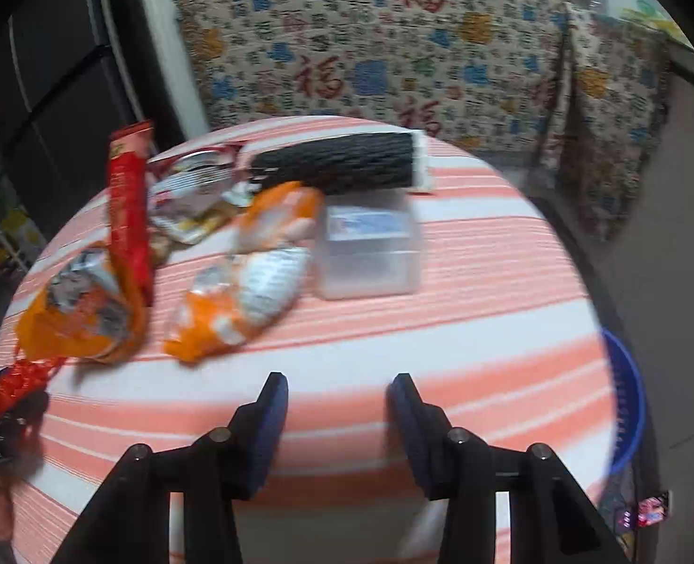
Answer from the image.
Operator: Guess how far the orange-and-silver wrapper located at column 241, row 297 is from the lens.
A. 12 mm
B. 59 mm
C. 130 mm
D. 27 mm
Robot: C. 130 mm
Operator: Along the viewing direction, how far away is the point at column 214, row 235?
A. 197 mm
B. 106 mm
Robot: A. 197 mm
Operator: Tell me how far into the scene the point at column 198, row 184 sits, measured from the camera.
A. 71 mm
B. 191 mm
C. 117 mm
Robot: B. 191 mm
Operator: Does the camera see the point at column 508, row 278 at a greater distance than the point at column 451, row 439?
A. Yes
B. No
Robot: A. Yes
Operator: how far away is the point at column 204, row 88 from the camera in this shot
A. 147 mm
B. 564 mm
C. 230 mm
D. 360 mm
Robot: B. 564 mm
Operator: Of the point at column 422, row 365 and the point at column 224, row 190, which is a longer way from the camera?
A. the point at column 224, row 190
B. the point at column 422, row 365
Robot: A. the point at column 224, row 190
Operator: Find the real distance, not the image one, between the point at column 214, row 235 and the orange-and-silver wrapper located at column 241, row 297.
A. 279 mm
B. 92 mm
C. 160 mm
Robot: B. 92 mm
